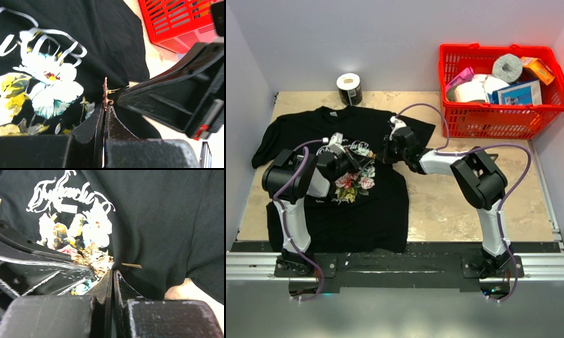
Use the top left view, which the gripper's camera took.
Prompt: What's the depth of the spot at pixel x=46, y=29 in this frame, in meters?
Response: Its depth is about 0.139 meters.

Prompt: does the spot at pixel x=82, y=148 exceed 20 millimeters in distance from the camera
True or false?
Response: True

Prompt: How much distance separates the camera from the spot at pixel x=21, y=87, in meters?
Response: The camera is 0.117 meters from the spot at pixel x=21, y=87.

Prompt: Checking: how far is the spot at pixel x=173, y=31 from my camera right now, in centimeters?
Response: It's 36.6 centimeters away.

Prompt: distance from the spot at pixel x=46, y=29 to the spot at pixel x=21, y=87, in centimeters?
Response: About 6.0 centimeters apart.

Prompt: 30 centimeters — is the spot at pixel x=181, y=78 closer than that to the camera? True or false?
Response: True

